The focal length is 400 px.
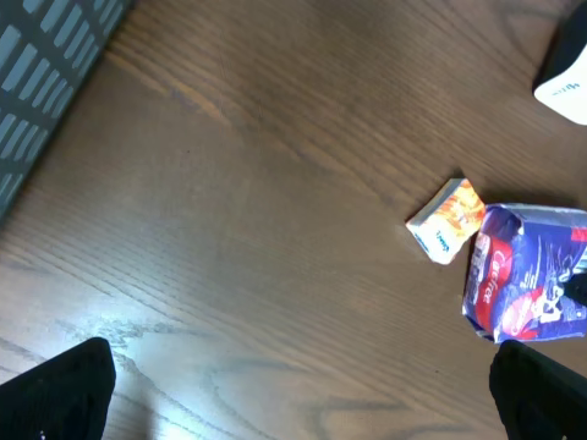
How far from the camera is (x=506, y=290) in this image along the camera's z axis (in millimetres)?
370

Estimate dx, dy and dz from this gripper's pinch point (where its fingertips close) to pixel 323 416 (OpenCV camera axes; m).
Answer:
(0.029, 0.162, 0.299)

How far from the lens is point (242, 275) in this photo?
373 mm

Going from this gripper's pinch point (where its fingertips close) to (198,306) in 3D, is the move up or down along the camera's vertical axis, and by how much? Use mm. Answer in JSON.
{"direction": "down", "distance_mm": 45}

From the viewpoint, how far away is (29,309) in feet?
1.101

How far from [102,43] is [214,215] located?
17.0 centimetres

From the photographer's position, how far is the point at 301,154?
38.2 centimetres

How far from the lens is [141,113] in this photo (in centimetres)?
35.0

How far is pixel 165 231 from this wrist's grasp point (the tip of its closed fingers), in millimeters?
287

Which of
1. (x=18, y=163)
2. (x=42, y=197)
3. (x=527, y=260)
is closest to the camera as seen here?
(x=18, y=163)

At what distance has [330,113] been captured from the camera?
1.269 feet

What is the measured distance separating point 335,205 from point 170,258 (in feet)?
0.533

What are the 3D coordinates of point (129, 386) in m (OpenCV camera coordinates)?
(-0.147, 0.149, 0.354)

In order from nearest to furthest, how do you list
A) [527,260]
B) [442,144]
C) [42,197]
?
[42,197]
[527,260]
[442,144]

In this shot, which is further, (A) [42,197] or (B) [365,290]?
(B) [365,290]

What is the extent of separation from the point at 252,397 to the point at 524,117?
0.412 m

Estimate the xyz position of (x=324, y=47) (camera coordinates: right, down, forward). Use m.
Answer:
(0.030, -0.168, 0.384)

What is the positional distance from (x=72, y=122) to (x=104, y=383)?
0.308 metres

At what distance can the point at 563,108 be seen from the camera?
42.9cm

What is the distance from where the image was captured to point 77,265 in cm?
34.3

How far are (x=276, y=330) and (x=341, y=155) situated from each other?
18.1cm

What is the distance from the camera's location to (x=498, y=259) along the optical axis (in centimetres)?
37.9

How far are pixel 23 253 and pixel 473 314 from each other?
1.392 feet

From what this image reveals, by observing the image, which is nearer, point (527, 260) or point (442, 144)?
point (527, 260)

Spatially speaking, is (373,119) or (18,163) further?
(373,119)

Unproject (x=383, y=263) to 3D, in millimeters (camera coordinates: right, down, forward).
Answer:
(91, 44, 403)

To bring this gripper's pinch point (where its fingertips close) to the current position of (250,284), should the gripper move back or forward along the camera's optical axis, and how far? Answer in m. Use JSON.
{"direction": "forward", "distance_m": 0.280}
